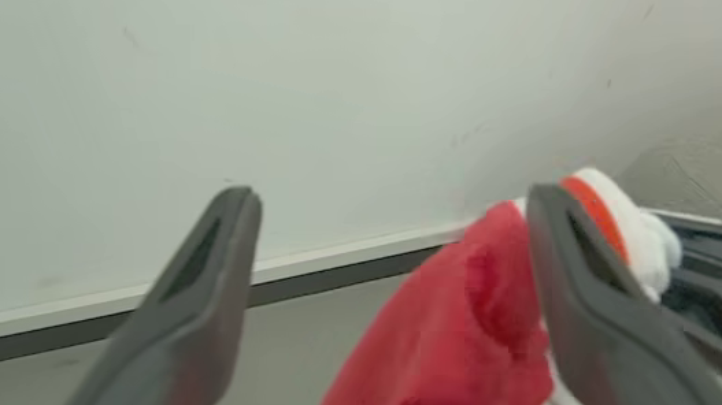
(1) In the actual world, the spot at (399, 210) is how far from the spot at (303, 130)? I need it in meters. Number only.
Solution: 0.187
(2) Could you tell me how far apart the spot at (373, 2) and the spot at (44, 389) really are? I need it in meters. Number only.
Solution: 0.551
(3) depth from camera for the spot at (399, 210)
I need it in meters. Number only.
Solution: 0.852
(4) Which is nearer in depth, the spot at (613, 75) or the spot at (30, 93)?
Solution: spot at (30, 93)
